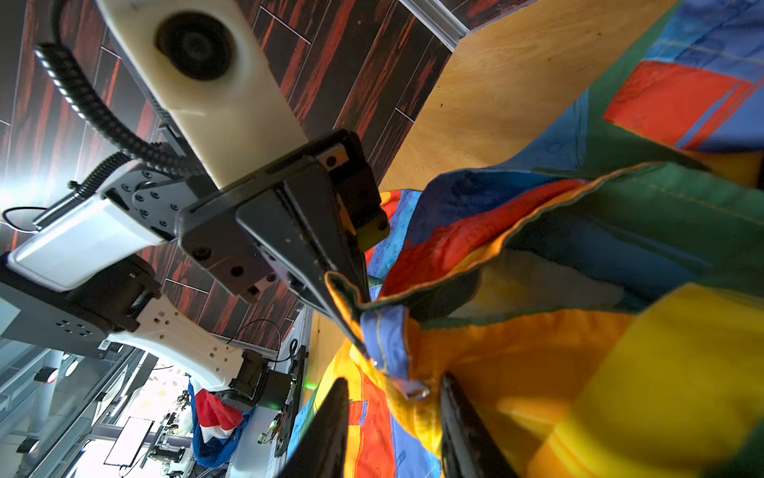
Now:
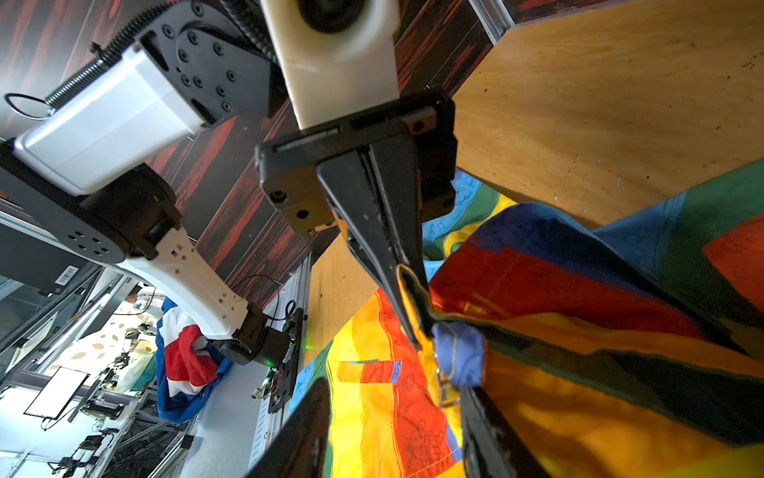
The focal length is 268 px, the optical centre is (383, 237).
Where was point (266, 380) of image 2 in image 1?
[273, 423]
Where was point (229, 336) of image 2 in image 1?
[226, 387]
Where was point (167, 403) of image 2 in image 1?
[202, 449]
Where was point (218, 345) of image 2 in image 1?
[221, 396]
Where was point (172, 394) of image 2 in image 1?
[206, 440]
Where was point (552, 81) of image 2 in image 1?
[490, 88]
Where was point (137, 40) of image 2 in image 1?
moved
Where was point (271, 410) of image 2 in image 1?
[276, 454]
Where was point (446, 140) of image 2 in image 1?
moved
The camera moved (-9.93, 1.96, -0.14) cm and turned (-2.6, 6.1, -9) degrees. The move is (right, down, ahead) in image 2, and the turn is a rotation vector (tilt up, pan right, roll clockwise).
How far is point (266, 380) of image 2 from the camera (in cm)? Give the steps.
Match in image 1: (273, 423)
Lens distortion: small, but non-square pixels can throw off triangulation
Depth by eye ≈ 52.5 cm
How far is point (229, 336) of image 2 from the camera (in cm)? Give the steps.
Match in image 1: (226, 387)
Lens distortion: small, but non-square pixels can throw off triangulation
Depth by eye ≈ 45.2 cm
